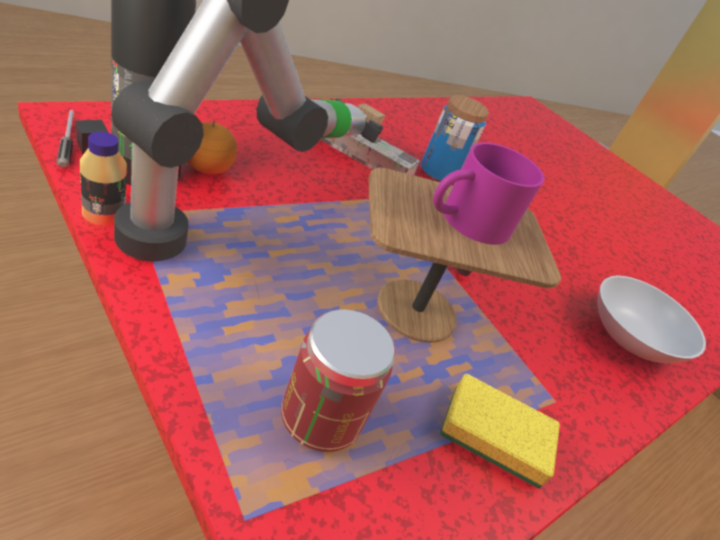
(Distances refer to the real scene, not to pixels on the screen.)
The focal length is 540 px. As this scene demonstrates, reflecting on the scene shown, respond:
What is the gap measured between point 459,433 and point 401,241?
20.0 centimetres

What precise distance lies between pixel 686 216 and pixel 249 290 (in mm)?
1011

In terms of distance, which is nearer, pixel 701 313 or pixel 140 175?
pixel 140 175

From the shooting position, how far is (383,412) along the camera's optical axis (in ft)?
1.825

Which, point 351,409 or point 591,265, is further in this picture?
point 591,265

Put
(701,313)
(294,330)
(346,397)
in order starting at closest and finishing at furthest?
1. (346,397)
2. (294,330)
3. (701,313)

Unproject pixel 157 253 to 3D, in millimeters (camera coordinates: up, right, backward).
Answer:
(19, -227, -608)

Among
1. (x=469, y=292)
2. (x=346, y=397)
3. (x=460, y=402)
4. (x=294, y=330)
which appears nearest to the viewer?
(x=346, y=397)

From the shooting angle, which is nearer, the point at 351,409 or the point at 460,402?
the point at 351,409

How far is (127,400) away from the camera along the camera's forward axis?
115.9cm

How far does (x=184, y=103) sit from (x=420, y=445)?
0.408m

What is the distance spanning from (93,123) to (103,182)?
177 mm

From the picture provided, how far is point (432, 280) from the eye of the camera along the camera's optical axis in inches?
25.26

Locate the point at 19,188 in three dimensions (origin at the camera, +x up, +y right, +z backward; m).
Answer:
(0.231, -0.966, -1.538)

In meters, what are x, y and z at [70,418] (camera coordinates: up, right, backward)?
(-0.299, -0.584, -1.095)

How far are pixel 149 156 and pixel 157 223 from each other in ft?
0.310

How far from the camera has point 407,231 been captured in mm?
550

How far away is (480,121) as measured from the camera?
2.936 ft

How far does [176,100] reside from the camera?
523mm

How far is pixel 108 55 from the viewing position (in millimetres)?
2281

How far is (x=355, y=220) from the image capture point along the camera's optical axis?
797 mm

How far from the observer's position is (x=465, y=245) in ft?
1.847

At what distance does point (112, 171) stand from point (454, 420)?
0.454 m
